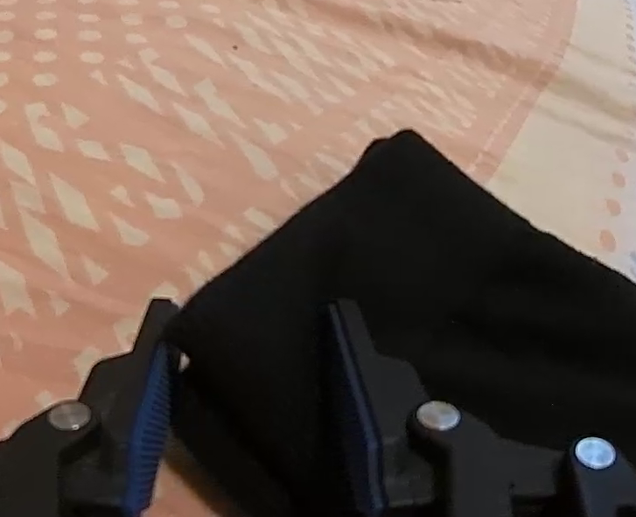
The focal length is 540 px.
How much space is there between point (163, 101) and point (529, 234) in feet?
0.46

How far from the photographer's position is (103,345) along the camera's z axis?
5.14 inches

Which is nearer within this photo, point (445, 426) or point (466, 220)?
point (445, 426)

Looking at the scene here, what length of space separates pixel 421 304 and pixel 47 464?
0.10 m

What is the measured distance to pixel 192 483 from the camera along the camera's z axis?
4.59 inches

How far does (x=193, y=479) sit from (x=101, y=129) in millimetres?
125

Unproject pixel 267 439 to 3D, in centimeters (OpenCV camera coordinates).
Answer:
(-1.0, 3.8, 10.9)

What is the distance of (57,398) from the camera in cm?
11.8

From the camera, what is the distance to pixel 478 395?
0.14 metres

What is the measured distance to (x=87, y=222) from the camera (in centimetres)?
15.1

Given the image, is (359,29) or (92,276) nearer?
(92,276)

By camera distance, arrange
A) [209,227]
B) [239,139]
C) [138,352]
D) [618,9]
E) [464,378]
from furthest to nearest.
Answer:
[618,9], [239,139], [209,227], [464,378], [138,352]

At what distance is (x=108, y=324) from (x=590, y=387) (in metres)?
0.14

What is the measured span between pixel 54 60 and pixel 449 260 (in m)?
0.17

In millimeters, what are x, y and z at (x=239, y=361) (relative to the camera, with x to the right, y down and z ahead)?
(-16, 22, 113)

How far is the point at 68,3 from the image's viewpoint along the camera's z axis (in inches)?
8.71

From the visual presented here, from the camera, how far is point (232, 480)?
0.11m

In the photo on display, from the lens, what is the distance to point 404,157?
0.17m

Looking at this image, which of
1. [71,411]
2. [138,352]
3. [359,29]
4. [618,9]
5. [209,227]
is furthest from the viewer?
[618,9]

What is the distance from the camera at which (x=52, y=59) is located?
19.3 cm

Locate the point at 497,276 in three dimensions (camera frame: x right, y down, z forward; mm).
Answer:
(53, 6, 153)

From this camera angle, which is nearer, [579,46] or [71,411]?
[71,411]
